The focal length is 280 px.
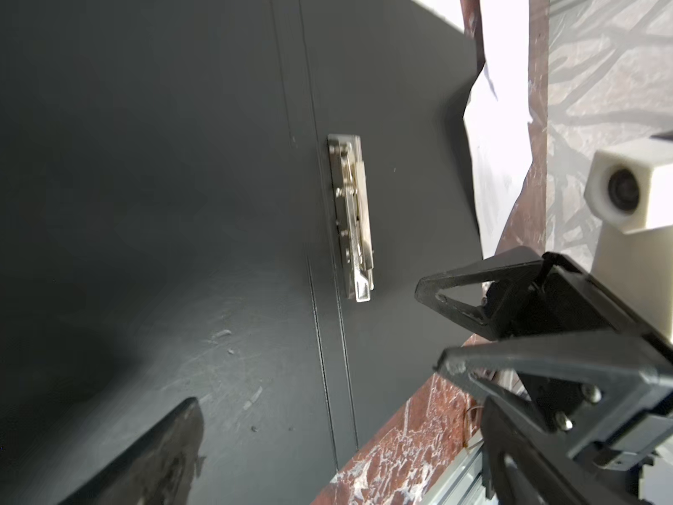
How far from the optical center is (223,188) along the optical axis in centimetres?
13.0

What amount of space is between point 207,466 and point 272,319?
0.065 m

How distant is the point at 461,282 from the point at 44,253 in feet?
0.638

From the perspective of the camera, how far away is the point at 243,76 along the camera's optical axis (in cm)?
13.5

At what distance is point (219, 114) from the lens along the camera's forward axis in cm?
12.8

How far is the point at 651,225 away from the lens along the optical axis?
0.117 meters

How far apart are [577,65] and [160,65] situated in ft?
2.714

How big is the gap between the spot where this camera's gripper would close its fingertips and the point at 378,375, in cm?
12.9

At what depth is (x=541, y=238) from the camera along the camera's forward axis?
1.929 feet

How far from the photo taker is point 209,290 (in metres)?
0.127

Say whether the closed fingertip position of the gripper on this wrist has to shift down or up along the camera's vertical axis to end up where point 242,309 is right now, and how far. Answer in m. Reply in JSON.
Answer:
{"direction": "up", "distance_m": 0.025}

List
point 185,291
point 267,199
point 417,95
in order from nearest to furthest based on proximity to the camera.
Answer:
point 185,291 → point 267,199 → point 417,95

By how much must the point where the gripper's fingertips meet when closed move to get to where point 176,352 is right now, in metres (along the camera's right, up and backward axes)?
(-0.067, 0.012, -0.024)

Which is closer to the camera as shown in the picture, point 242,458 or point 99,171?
point 99,171

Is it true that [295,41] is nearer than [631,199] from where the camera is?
No

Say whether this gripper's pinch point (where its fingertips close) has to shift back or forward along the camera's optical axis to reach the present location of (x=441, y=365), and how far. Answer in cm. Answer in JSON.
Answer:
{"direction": "forward", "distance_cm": 4.6}

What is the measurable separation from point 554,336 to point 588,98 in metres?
0.721

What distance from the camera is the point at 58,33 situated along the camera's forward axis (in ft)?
0.304

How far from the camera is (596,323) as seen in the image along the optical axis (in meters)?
0.139

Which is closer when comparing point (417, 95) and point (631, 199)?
point (631, 199)

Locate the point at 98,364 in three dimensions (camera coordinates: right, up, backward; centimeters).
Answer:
(-8.4, -3.7, -10.2)

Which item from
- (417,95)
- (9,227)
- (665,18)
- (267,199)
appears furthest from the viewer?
(665,18)

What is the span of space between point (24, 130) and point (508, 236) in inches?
19.77

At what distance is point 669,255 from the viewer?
11.9 centimetres

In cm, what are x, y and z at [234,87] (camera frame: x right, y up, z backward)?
(-4.7, 7.2, -13.2)

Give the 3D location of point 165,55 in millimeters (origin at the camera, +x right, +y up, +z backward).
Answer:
(-68, 73, -113)

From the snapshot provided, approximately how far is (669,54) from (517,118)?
35.6 centimetres
